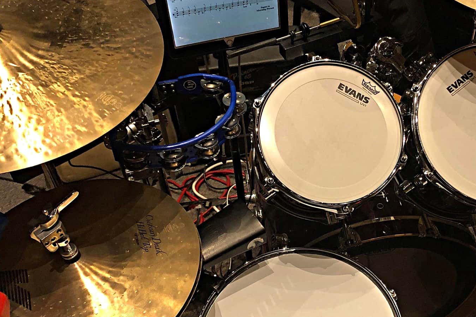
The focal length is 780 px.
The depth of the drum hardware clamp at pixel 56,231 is 1.3m.
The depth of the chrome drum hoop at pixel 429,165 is 1.6m.
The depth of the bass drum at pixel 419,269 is 1.7m.
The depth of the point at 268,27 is 1.8m.
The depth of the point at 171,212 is 1.5m.
